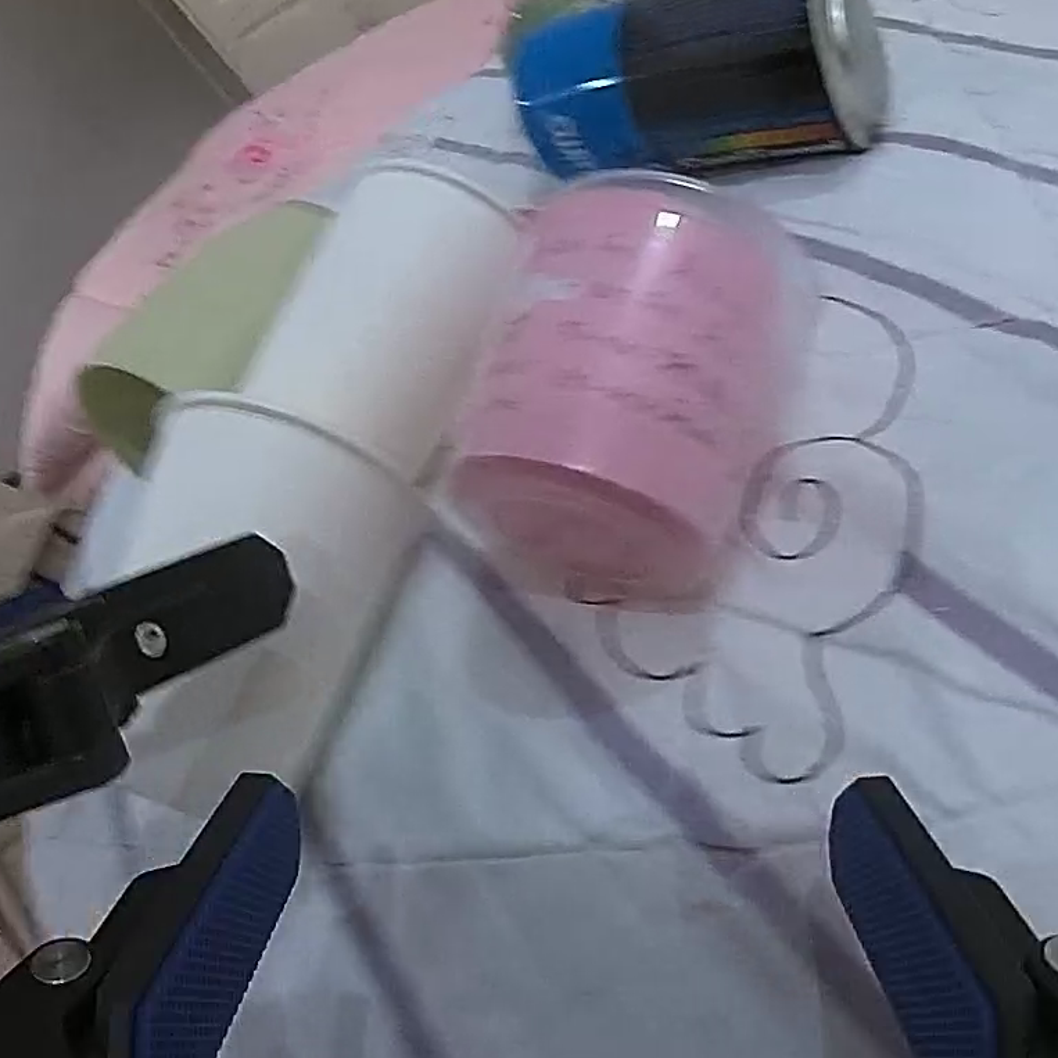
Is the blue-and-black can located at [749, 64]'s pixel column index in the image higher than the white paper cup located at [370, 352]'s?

Yes

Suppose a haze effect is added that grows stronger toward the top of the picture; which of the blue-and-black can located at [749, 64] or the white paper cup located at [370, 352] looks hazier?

The blue-and-black can

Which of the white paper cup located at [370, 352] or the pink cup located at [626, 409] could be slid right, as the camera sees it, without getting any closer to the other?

The pink cup

